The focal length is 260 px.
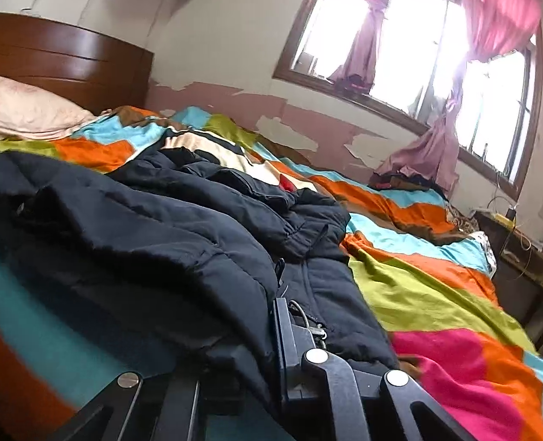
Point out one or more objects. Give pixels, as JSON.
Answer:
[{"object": "desk", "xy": [531, 253]}, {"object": "drawcord", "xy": [307, 322]}]

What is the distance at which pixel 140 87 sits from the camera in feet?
4.659

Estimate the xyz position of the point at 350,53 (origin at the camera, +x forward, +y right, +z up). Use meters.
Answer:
(1.207, 0.452, 0.947)

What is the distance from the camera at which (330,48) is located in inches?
51.62

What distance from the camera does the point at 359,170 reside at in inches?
56.82

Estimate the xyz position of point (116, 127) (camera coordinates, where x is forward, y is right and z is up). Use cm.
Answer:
(83.4, -58.9, 37.0)

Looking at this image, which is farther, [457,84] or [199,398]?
[457,84]

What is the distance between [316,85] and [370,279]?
51.56 inches

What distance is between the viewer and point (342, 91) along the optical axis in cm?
134.8

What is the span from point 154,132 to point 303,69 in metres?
1.017

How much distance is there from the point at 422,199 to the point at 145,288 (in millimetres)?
1313

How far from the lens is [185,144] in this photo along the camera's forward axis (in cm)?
79.5

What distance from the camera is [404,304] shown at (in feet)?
1.117

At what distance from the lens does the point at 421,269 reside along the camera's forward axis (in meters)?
0.476

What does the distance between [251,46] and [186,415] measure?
173.7 centimetres

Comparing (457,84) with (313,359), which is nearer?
(313,359)

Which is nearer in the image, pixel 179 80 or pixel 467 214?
pixel 467 214

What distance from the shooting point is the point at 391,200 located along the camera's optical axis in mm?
1088
